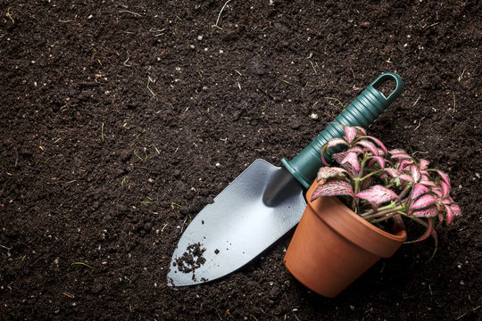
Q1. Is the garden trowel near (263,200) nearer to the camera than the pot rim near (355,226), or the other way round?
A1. The pot rim.

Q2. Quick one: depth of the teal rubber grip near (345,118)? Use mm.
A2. 511 mm.

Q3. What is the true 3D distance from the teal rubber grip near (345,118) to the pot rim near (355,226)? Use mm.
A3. 108 mm.

